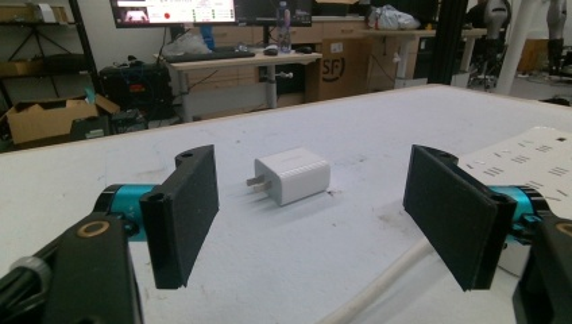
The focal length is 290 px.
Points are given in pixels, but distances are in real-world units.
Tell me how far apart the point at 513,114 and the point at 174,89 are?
2.449m

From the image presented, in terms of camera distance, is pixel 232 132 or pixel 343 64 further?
pixel 343 64

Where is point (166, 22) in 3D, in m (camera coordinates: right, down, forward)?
(-0.595, -0.694, 1.447)

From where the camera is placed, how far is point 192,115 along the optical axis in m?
1.759

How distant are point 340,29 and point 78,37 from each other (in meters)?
2.136

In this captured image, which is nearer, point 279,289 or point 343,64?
point 279,289

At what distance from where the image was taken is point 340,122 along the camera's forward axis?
42.2 centimetres

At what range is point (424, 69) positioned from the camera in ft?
7.406

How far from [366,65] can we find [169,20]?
1.742 metres

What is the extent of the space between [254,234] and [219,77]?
214.5 centimetres

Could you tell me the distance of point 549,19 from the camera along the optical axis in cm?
235.3

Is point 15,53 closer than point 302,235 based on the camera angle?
No

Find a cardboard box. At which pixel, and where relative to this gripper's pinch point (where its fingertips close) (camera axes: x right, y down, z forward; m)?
(340, 69), offset (0.457, -0.800, 2.396)

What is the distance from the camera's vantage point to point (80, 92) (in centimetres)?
248.1

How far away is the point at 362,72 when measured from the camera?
2.614 m

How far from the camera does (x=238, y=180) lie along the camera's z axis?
0.274m

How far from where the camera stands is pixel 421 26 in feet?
6.694

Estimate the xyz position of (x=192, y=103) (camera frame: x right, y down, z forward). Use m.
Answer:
(-0.555, -0.347, 1.728)
